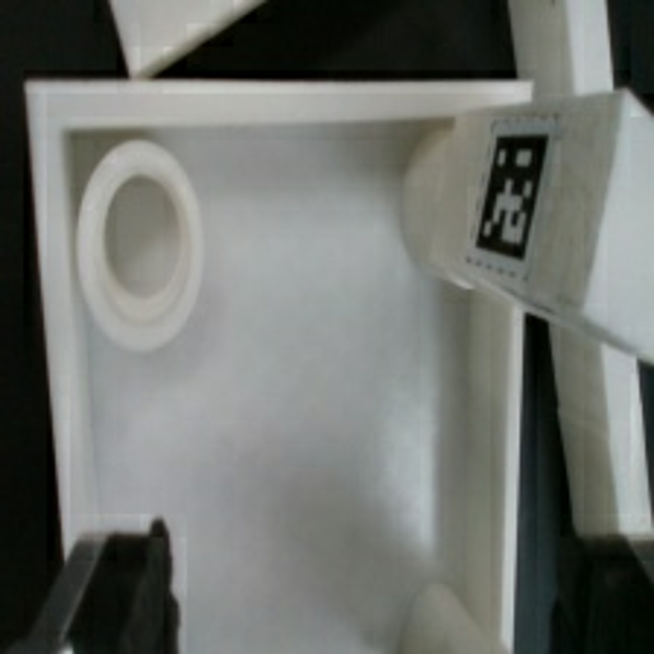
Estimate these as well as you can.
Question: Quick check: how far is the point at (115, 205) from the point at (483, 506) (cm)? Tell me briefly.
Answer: Straight line: 16.3 cm.

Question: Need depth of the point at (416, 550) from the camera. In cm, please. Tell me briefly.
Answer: It's about 20.9 cm away.

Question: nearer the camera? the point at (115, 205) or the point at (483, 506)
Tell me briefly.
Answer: Looks like the point at (115, 205).

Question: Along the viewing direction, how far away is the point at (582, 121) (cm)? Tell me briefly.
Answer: Roughly 11.4 cm.

